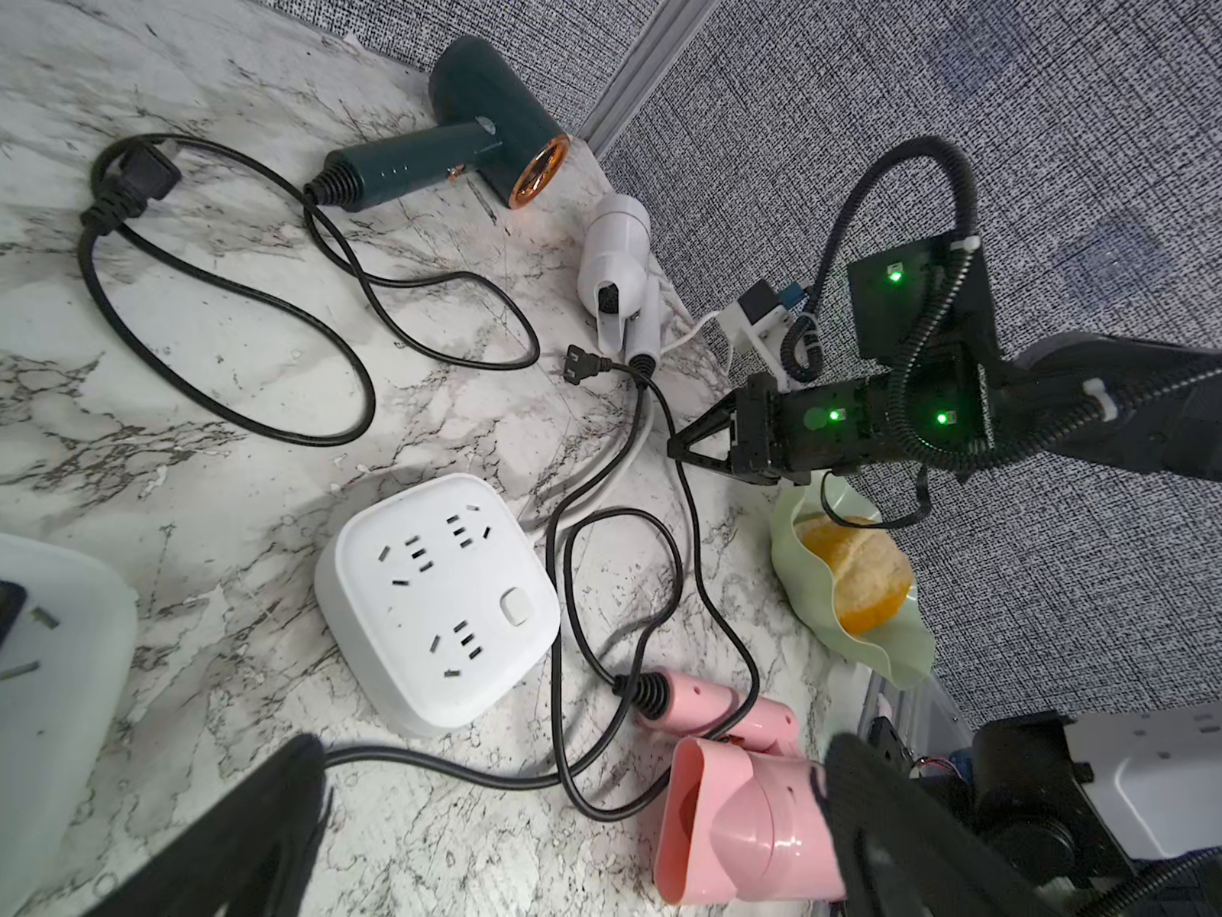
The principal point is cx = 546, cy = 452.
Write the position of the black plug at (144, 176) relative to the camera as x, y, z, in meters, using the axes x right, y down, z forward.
(-0.190, -0.123, 0.232)
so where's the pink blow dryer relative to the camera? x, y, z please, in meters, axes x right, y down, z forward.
(0.087, 0.171, 0.247)
